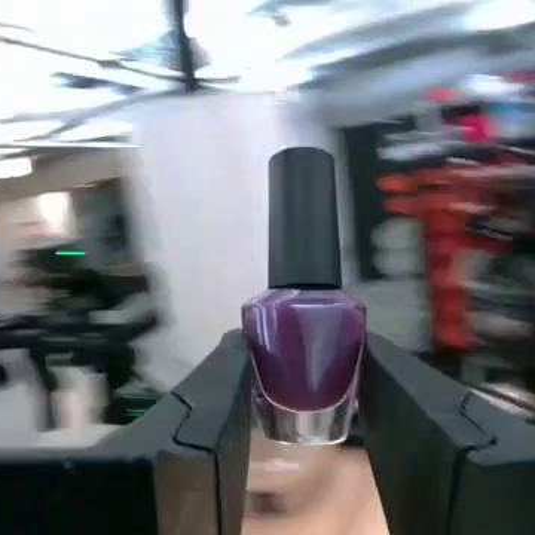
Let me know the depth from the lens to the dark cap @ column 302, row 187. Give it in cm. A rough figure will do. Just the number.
10

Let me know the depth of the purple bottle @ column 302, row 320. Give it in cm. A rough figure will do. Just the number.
9

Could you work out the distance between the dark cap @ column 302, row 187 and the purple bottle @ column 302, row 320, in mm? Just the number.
27

